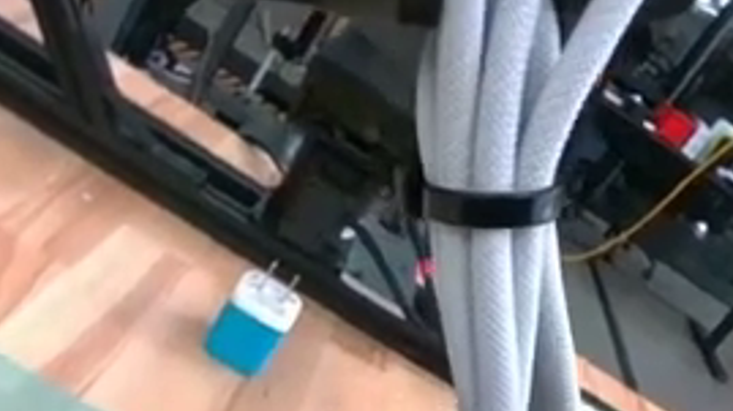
1. Right or left: which way would the small blue cube at (254, 322) need to move to be horizontally centred in the frame?
right
2. Quick one: the small blue cube at (254, 322) wider than 0.02m?
yes
